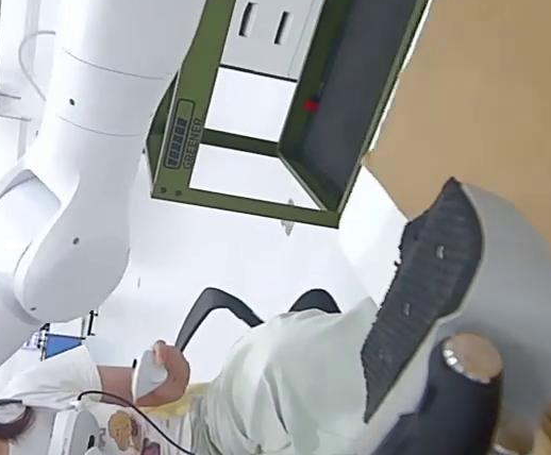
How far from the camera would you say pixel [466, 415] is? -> Roughly 7.6 cm.
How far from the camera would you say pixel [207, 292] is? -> Roughly 100.4 cm.
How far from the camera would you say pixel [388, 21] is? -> Roughly 84.6 cm.
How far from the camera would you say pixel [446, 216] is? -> Roughly 10.2 cm.
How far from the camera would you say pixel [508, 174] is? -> Roughly 18.2 cm.
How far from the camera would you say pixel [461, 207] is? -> Roughly 10.0 cm.
